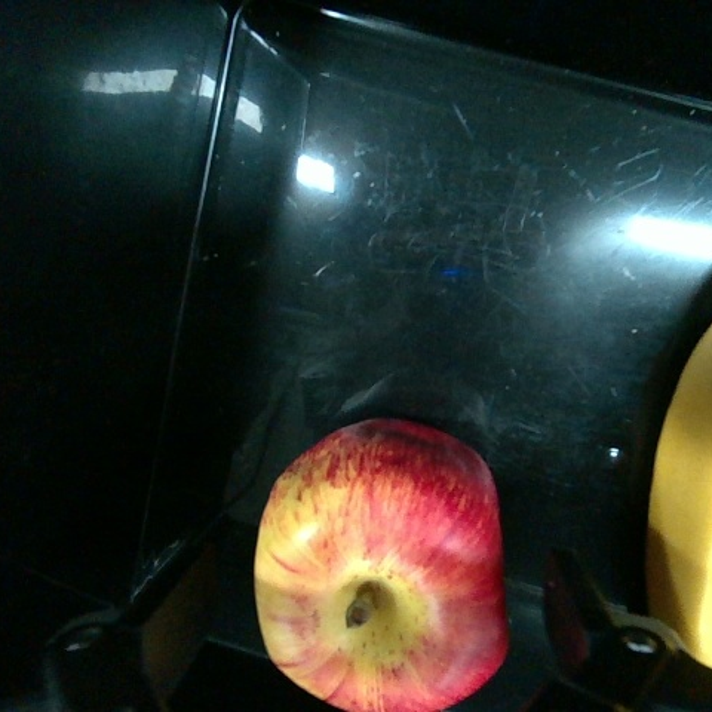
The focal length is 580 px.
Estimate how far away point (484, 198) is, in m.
0.17
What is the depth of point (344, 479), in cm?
13.3
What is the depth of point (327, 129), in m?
0.17
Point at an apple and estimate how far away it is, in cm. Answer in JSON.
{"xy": [378, 564], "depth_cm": 13.0}
